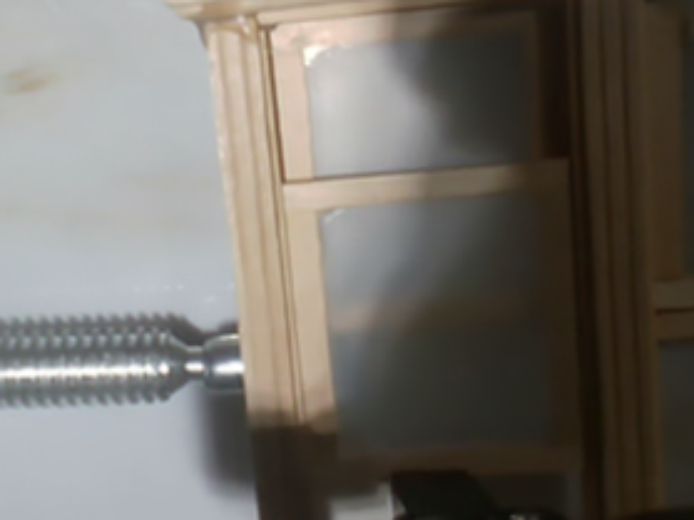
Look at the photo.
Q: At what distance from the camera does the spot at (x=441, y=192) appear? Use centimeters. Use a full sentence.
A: From where the picture was taken, the spot at (x=441, y=192) is about 21 centimeters away.
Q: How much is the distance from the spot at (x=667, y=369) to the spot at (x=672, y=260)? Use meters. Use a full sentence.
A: distance from the spot at (x=667, y=369) to the spot at (x=672, y=260) is roughly 0.04 meters
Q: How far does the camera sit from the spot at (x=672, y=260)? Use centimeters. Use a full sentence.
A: The distance from the camera to the spot at (x=672, y=260) is 20 centimeters.
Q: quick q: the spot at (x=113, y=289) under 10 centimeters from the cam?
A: No
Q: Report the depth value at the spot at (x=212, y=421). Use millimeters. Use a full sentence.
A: Looking through the camera, the spot at (x=212, y=421) is about 240 millimeters away.
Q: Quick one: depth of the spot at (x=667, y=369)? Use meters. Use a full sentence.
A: The distance from the camera to the spot at (x=667, y=369) is 0.24 meters.
